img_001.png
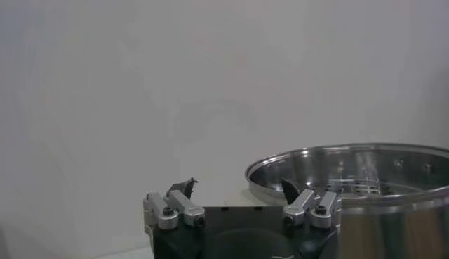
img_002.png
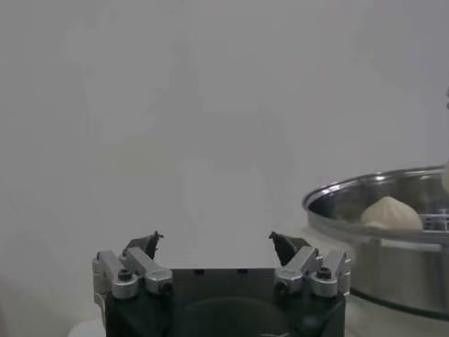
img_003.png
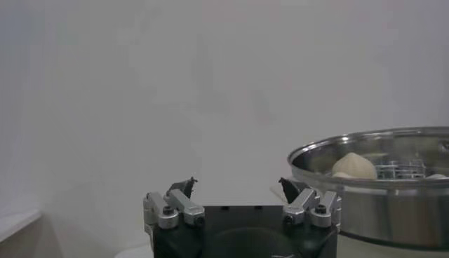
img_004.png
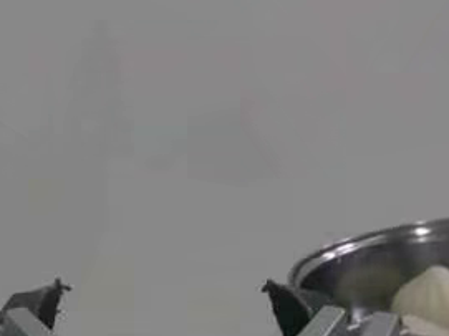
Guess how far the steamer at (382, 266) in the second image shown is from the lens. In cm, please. 28.5
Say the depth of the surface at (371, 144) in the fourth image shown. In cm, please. 73.4
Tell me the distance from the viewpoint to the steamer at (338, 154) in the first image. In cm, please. 45.3
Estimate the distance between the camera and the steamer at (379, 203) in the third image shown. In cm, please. 25.5
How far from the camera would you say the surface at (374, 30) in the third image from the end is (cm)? 66.6
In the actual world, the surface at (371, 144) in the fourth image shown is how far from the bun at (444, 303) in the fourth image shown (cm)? 32.7
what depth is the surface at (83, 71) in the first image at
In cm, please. 58.8
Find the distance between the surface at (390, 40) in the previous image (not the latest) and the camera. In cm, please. 66.6
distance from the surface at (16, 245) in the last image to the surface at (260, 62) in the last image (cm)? 37.7
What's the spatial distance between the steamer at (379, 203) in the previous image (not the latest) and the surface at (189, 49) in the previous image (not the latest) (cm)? 54.3
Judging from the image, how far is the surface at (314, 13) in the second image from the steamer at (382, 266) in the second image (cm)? 54.7
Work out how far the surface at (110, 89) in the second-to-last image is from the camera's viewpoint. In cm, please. 61.2
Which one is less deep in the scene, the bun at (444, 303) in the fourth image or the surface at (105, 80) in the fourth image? bun at (444, 303) in the fourth image
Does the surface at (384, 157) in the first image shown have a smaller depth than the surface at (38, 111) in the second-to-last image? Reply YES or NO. YES
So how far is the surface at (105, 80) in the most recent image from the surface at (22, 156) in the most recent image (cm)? 13.6
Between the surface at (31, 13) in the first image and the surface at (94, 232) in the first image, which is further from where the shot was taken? surface at (94, 232) in the first image
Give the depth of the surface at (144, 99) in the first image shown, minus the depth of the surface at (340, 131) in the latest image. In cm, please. -10.3
